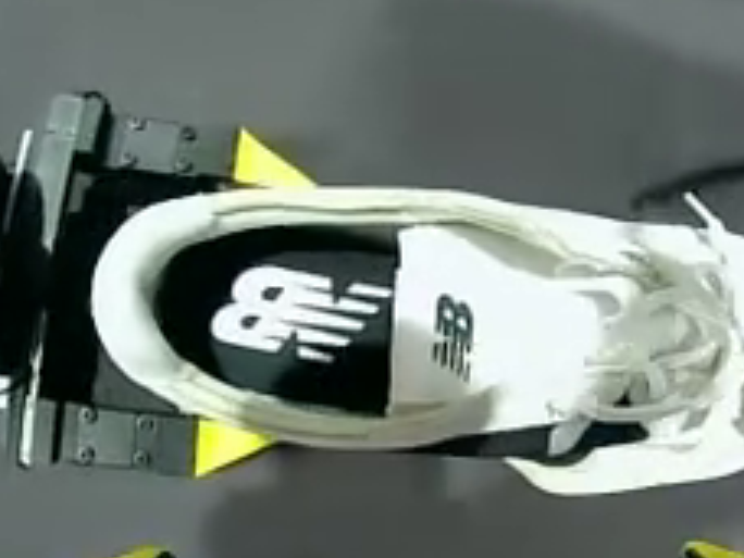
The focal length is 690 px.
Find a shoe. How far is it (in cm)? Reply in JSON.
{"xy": [605, 357], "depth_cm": 21.5}
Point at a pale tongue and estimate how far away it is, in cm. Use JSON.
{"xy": [533, 334], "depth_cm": 21.3}
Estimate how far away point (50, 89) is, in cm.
27.3
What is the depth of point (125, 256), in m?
0.160
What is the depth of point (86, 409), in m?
0.218
